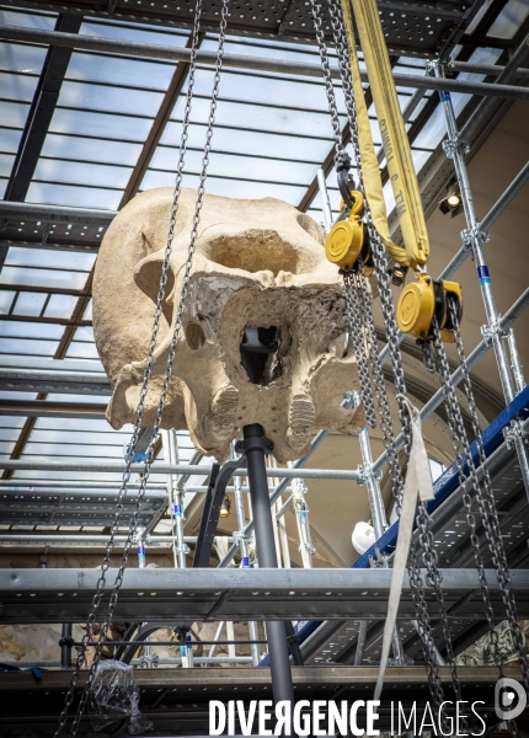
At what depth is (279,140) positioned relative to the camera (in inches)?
437

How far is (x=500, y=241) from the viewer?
13500 mm

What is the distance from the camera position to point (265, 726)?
6500 millimetres

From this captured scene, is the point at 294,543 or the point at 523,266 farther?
the point at 294,543

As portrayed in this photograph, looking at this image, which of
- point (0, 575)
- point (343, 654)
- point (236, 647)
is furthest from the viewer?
point (236, 647)

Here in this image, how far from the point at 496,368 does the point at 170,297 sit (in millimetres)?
10103

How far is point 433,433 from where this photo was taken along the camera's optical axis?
16281 millimetres

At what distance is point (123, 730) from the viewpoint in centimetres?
592

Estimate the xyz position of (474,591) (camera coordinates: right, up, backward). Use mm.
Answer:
(1069, -1132, -5715)

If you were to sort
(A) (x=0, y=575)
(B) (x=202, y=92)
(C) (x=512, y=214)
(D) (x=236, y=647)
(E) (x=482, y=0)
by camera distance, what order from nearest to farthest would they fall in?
1. (A) (x=0, y=575)
2. (E) (x=482, y=0)
3. (B) (x=202, y=92)
4. (C) (x=512, y=214)
5. (D) (x=236, y=647)

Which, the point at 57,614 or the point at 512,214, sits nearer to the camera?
the point at 57,614

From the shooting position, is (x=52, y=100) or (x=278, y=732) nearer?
(x=278, y=732)

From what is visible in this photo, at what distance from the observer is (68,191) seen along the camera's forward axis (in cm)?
1136

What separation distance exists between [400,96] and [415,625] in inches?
220

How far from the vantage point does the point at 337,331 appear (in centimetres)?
555

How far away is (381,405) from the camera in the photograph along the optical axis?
4109 mm

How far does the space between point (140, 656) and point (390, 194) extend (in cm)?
607

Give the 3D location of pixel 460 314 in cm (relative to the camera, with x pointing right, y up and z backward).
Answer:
(75, 21, -429)

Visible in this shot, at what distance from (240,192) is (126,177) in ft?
3.98

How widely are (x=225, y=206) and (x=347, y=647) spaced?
4.31m

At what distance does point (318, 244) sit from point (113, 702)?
2.57 m

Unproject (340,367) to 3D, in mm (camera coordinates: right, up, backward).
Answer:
(372, 9, -5512)

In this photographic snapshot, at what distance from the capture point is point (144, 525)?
1525 cm
